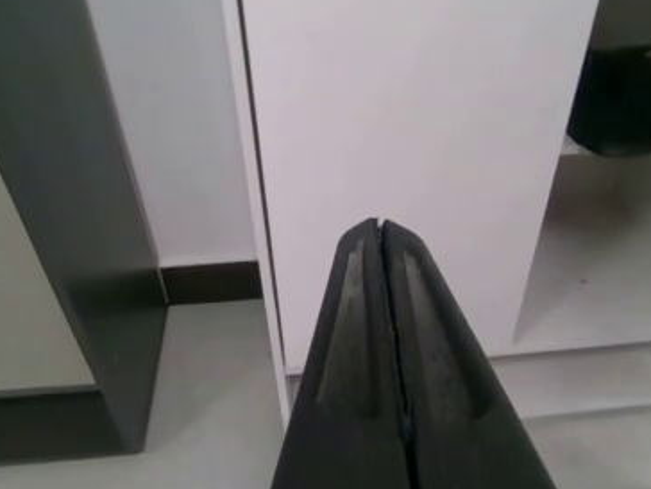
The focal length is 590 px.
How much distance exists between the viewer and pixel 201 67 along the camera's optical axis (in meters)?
0.738

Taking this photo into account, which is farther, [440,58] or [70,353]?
[70,353]

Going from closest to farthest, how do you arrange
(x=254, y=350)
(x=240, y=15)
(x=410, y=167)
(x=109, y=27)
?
(x=240, y=15) < (x=410, y=167) < (x=109, y=27) < (x=254, y=350)

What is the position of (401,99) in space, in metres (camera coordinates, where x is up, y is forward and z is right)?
(0.125, 0.507, 0.066)

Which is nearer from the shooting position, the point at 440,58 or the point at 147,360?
the point at 440,58

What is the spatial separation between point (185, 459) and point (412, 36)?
583 millimetres

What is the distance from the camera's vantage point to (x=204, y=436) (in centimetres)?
77.5

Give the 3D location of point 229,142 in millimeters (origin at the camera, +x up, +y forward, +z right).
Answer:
(138, 800, -129)

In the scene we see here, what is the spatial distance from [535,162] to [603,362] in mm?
397

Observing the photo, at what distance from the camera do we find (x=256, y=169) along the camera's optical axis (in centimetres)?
53.5

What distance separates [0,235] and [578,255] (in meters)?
0.697

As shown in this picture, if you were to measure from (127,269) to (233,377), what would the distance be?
0.217 metres

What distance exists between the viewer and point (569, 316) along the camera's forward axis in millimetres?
724

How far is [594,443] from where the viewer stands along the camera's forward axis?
75.8 cm

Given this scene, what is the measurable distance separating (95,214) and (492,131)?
44.3 cm

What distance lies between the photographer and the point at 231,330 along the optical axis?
0.910 m

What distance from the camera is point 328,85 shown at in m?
0.496

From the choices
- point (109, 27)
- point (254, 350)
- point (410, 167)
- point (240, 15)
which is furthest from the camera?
point (254, 350)

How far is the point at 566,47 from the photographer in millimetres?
479

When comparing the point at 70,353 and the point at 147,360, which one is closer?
the point at 70,353

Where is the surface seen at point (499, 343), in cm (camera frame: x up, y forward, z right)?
(-12.0, 69.9, 21.2)

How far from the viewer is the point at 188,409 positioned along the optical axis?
2.649 feet

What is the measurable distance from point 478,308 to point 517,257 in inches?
3.13
